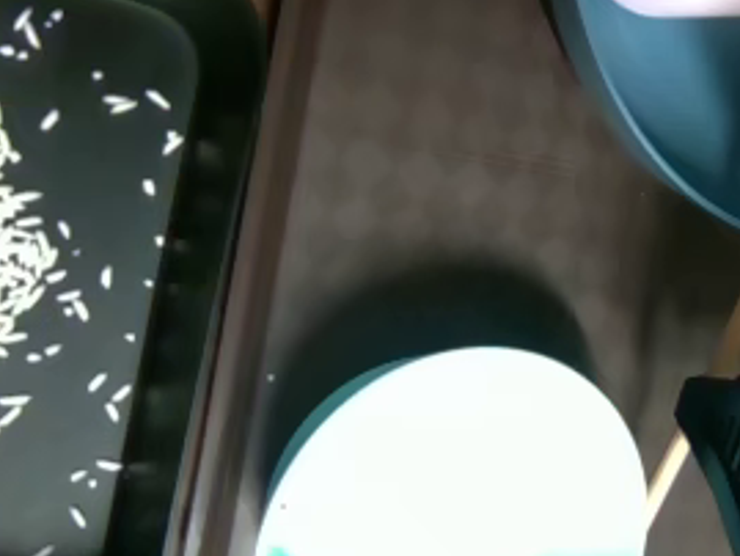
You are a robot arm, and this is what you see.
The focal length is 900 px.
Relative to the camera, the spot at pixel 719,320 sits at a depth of thirteen inches.
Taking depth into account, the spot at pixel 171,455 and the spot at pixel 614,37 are eight inches apart.
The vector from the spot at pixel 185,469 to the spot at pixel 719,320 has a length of eight inches.
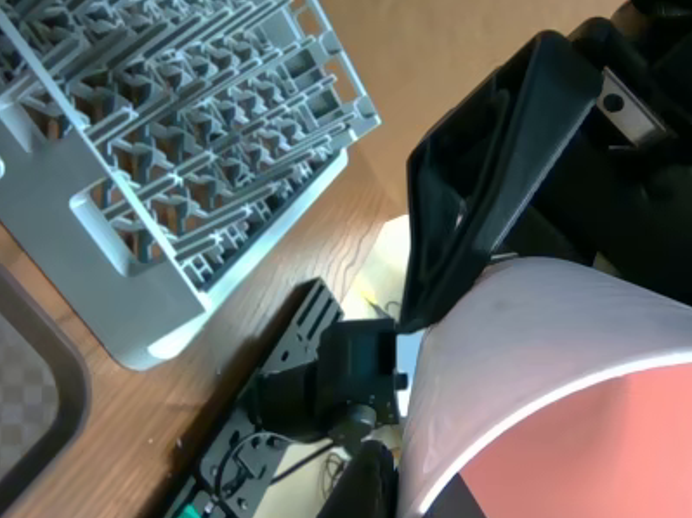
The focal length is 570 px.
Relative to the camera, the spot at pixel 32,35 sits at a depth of eighteen inches.
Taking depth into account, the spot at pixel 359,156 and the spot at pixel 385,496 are thirty-five inches apart.
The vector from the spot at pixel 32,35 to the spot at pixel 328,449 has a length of eighteen inches.
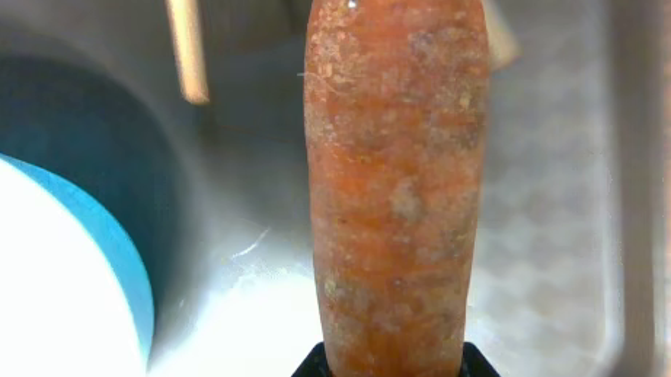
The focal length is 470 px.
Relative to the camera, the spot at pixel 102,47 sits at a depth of six inches.
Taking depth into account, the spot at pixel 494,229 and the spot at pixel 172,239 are four inches apart.
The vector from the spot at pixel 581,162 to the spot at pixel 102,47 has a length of seven inches.
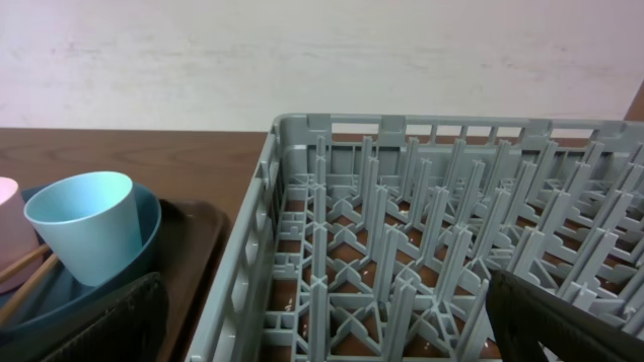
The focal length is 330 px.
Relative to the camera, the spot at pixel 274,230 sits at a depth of thirteen inches.
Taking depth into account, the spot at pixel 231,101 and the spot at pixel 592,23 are twenty-four inches apart.
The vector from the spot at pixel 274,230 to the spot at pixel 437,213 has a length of six inches.
